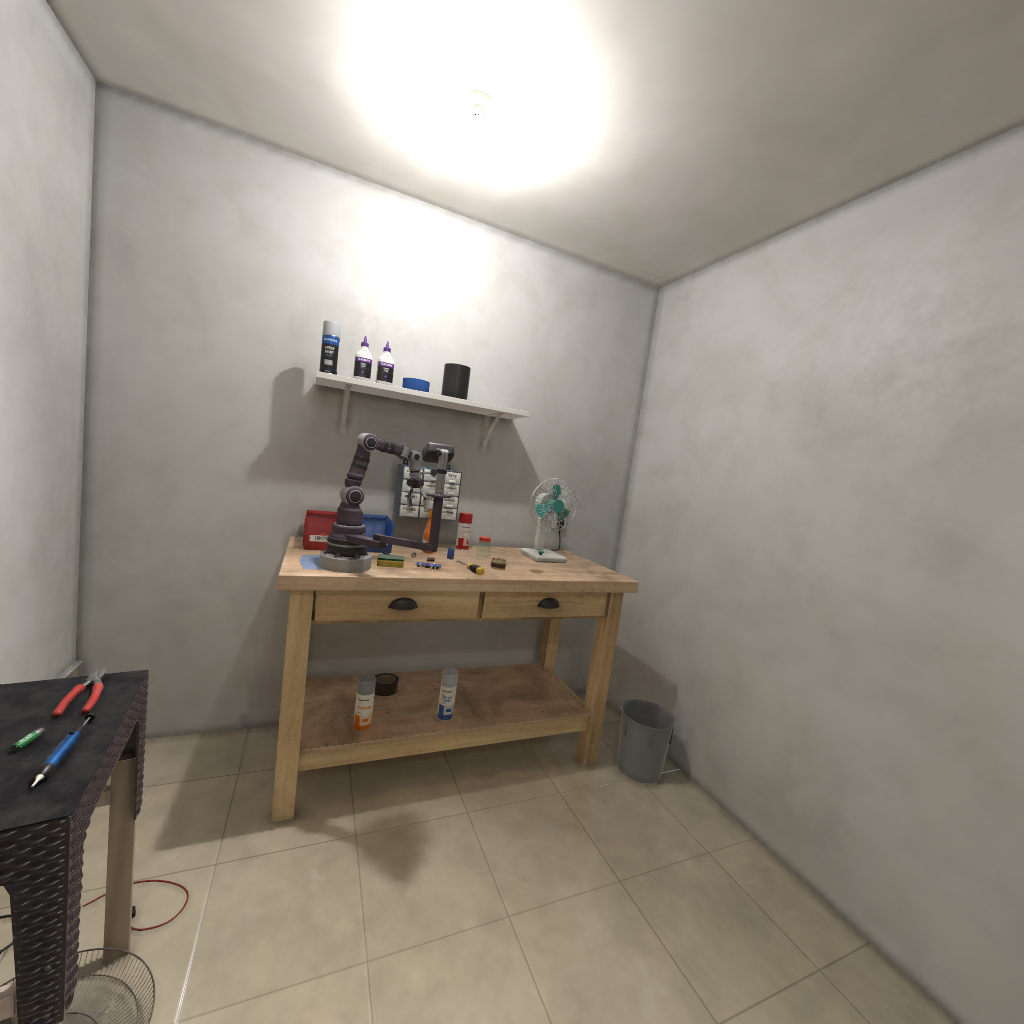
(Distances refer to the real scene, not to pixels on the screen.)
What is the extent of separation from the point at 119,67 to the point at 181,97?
16.0cm

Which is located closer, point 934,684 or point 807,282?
point 934,684

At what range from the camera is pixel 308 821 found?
1.532 m

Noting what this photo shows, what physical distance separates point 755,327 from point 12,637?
284.8 centimetres

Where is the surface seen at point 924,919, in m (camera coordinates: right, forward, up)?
(1.168, 1.255, -1.154)

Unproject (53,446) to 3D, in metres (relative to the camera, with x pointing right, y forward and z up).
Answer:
(-1.485, 1.435, 0.212)

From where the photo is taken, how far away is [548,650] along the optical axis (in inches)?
95.13

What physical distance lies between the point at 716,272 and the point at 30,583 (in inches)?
115.34

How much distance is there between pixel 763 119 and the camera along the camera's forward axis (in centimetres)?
129.6

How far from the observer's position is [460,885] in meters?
1.375

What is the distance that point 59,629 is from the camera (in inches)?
61.60

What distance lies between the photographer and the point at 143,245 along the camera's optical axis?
1599mm

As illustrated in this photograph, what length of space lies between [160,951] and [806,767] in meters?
1.986

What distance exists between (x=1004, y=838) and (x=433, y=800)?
167.9 cm

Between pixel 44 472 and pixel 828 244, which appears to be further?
pixel 828 244

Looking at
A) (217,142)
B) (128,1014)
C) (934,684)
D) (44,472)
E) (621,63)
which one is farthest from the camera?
(217,142)

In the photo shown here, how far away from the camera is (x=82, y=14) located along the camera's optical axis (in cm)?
124.8

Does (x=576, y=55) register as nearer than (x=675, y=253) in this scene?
Yes

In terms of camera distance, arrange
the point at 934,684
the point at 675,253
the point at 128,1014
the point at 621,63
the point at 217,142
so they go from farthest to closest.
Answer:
the point at 675,253 → the point at 217,142 → the point at 934,684 → the point at 621,63 → the point at 128,1014

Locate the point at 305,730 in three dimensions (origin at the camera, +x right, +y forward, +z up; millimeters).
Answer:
(-759, 1630, -804)

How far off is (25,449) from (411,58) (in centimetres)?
158.4

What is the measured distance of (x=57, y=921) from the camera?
65.3cm

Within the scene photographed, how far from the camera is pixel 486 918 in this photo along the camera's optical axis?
1.285 meters
